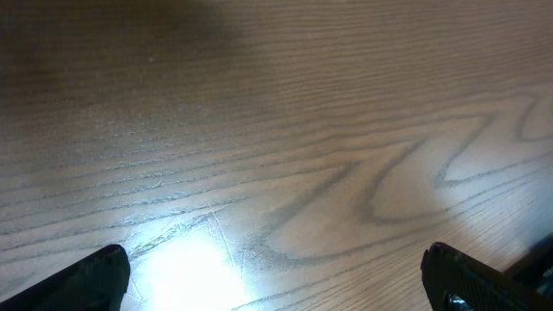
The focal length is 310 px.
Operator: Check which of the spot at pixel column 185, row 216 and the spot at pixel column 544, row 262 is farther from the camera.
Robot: The spot at pixel column 544, row 262.
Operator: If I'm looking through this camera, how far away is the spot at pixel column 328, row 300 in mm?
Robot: 256 mm.
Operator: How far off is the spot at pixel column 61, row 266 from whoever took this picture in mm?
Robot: 168 mm.
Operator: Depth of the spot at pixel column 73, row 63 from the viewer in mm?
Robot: 160 mm.
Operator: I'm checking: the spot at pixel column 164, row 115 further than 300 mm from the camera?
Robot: No.
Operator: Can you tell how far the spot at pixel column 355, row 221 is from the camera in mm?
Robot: 259 mm.
